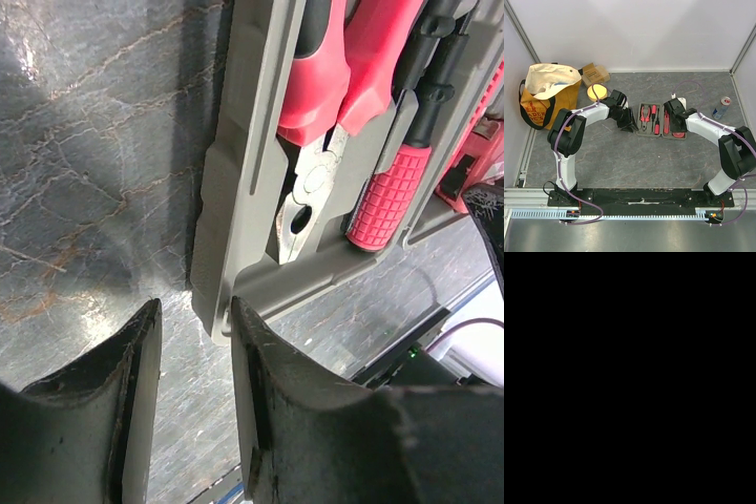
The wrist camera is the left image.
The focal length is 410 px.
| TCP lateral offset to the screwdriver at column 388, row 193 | right: 8 cm |
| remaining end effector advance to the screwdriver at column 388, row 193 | 5 cm |
